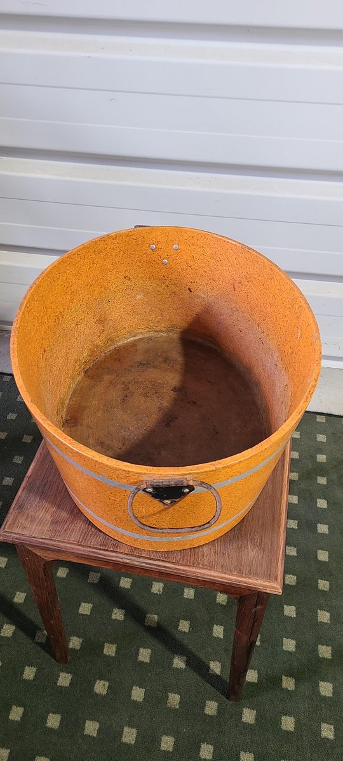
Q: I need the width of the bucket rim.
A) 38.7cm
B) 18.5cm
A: A
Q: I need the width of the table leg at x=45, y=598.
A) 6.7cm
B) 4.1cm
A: B
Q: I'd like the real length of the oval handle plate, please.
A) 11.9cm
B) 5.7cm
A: A
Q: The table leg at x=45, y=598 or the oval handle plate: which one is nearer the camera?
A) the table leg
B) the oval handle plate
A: B
